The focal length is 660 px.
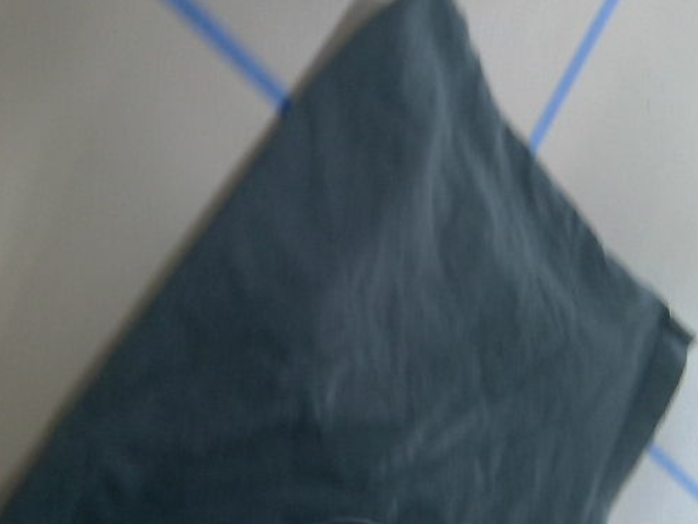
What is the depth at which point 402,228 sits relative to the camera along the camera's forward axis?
1.174ft

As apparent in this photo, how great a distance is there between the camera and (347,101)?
32.9 centimetres

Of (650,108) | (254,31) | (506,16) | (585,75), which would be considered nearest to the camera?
(254,31)

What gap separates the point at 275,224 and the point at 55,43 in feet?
0.39

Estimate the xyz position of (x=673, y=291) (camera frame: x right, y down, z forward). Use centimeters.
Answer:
(24.8, 2.2, 50.5)

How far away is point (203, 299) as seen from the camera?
30.1cm

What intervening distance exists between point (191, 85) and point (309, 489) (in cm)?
20.8

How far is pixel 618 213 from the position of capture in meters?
0.46

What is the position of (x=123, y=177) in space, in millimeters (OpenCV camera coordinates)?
(-96, -36, 282)

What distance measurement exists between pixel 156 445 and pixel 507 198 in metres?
0.24

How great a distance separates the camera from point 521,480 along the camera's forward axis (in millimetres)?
422

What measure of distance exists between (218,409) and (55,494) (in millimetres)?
76

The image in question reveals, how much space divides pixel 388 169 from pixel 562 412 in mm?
213

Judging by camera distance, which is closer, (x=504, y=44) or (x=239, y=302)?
(x=239, y=302)

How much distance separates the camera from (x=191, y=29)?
0.958 ft

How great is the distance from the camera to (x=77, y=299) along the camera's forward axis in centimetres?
27.5

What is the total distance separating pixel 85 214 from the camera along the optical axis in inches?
10.79

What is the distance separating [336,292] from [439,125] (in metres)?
0.11

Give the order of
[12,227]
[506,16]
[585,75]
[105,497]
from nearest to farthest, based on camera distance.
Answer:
[12,227], [105,497], [506,16], [585,75]

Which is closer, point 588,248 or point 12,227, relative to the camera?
point 12,227

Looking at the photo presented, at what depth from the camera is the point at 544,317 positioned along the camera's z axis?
42.1 cm

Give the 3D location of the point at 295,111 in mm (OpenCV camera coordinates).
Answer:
(-26, -72, 316)

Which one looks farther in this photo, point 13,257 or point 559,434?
point 559,434
